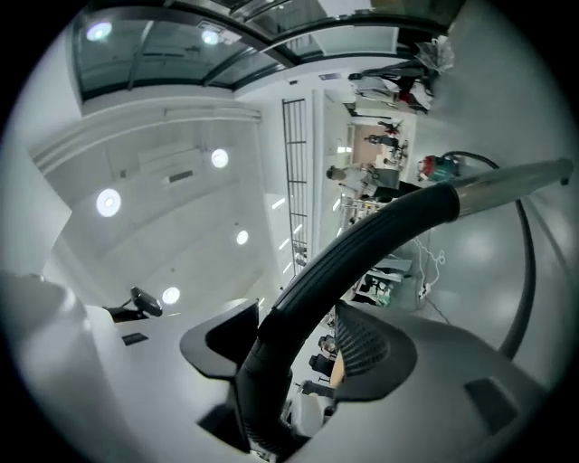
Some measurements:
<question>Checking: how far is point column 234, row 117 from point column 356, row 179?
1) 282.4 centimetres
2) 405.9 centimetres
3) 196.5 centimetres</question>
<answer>2</answer>
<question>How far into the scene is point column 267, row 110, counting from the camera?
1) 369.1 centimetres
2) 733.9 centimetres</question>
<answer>1</answer>
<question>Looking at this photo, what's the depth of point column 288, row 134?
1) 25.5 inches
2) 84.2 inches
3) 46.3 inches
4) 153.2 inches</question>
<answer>4</answer>
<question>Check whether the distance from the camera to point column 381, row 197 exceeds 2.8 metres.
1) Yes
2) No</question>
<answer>2</answer>
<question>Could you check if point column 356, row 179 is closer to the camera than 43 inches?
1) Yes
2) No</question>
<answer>2</answer>
